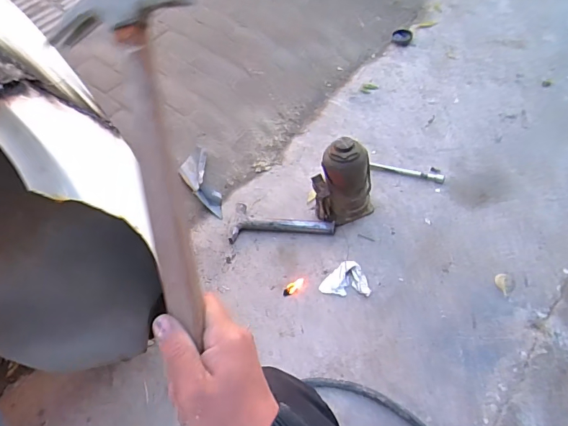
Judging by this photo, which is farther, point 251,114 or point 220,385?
point 251,114

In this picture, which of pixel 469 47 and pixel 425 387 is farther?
pixel 469 47

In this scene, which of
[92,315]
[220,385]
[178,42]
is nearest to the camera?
[220,385]

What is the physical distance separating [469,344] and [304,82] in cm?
102.0

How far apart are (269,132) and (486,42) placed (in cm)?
87.3

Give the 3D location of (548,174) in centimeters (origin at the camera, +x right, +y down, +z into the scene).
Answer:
(70.4, -10.3, 108.3)

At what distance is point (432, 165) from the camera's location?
1.178 meters

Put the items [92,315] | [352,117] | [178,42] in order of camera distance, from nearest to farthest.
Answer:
[92,315], [352,117], [178,42]

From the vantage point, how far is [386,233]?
3.459 ft

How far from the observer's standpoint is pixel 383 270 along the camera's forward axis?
0.987 m

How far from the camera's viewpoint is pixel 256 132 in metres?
1.345

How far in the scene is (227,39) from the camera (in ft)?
5.074

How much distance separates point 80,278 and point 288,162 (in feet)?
2.478

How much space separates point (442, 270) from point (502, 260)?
0.145 metres

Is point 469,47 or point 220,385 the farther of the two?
point 469,47

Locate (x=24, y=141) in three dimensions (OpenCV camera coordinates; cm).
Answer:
(-23.5, -6.5, 36.9)

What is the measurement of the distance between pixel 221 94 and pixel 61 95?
1.013 m

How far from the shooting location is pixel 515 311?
878 millimetres

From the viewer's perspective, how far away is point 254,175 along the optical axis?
125.6cm

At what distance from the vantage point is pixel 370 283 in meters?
0.966

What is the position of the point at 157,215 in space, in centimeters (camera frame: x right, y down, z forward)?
(-10.5, 0.2, 33.8)

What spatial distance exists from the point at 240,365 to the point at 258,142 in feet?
3.441

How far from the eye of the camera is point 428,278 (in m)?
0.951
